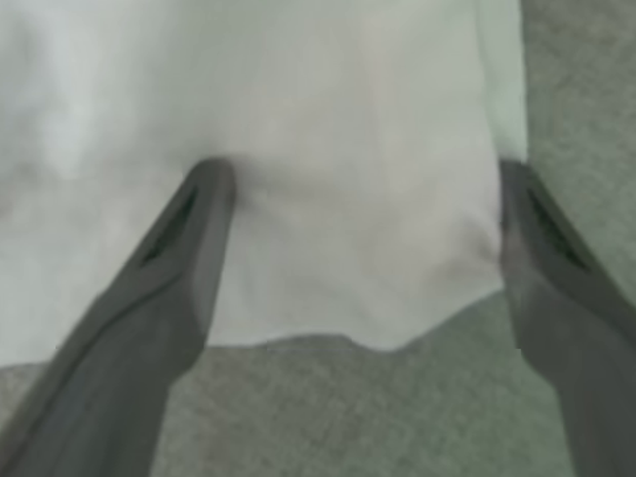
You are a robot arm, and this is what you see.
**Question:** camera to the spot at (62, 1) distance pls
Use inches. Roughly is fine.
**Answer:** 4in

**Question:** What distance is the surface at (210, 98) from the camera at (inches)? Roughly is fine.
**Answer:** 4in

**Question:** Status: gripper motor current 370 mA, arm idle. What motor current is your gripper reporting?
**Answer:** My gripper motor current is reported as 370 mA.

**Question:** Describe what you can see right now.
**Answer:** Two grey gripper fingers reach in from the lower corners over a pale, slightly wrinkled piece of fabric lying on a grey-green surface.

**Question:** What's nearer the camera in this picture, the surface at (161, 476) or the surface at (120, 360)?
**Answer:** the surface at (120, 360)

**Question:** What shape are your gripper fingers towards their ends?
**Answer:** Tapered, with rounded tips

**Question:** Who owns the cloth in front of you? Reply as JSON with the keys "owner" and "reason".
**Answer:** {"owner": null, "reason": "The photo doesn't show who owns the cloth."}

